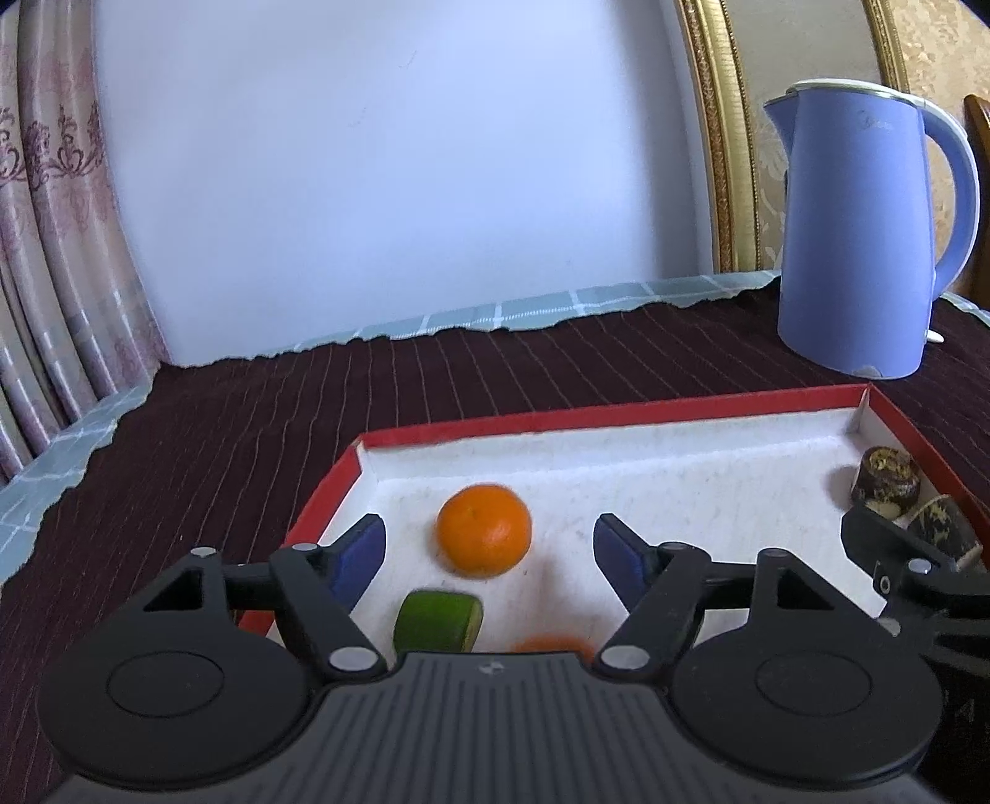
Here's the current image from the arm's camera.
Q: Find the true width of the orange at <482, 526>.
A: 42 millimeters.
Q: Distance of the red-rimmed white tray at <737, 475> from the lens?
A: 224 millimeters.
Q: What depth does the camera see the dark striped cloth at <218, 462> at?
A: 343 millimeters.
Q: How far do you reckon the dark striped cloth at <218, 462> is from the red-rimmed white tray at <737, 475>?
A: 383 millimeters.
